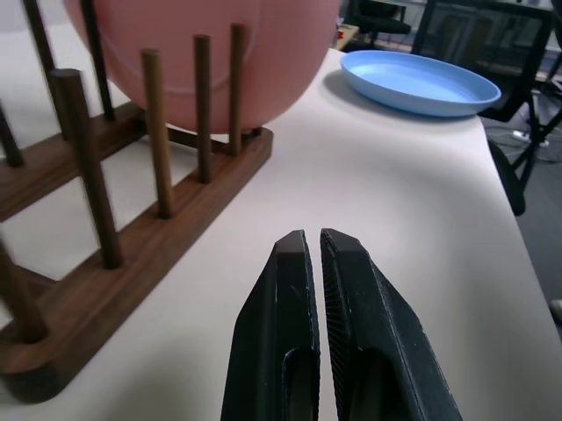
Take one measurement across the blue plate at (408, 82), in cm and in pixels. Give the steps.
Actual size: about 17.6 cm
Edge pixels: (342, 68), (496, 102)
Apparent size = sqrt((496 - 342)^2 + (102 - 68)^2) = 158 px
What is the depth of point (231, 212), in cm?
21.9
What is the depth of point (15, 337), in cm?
11.5
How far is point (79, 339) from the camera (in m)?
0.121
